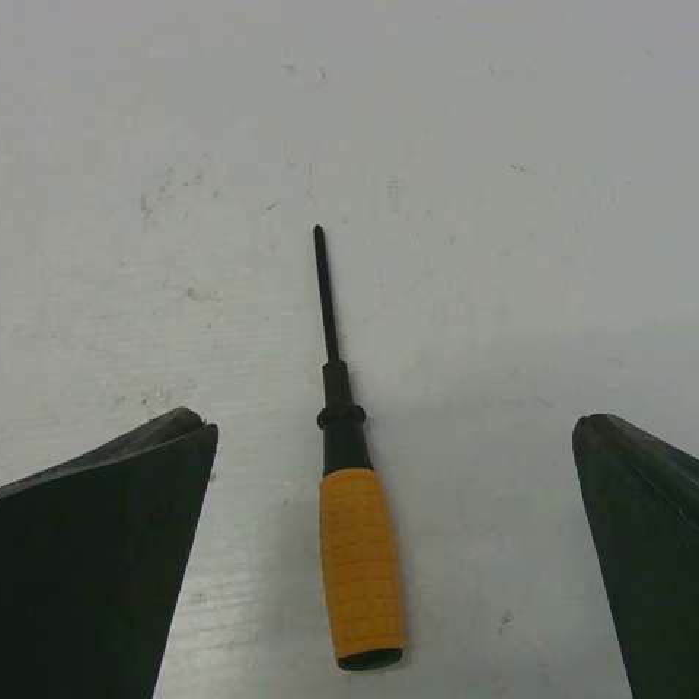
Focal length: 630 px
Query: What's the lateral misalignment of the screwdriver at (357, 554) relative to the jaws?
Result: Left 1.0 centimeters.
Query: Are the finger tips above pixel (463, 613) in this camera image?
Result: Yes.
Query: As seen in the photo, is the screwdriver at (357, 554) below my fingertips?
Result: Yes.
